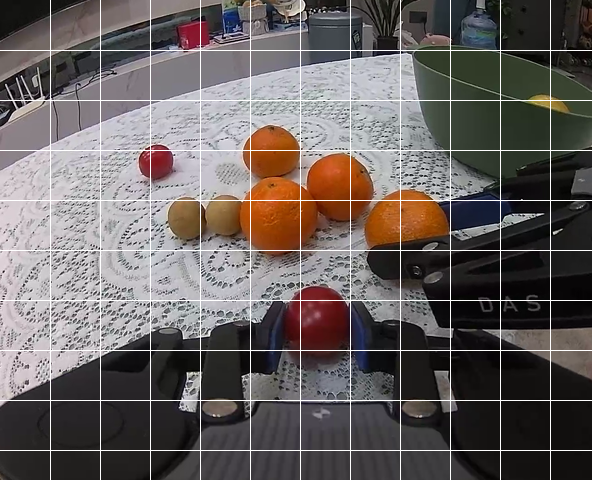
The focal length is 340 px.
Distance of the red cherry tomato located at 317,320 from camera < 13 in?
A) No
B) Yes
B
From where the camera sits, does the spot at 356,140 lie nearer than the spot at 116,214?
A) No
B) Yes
A
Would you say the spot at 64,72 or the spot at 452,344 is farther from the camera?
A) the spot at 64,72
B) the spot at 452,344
A
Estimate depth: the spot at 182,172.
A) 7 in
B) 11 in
B
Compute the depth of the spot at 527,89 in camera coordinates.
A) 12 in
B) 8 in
A
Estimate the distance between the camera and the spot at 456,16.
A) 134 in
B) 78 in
B
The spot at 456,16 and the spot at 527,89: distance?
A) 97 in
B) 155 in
A
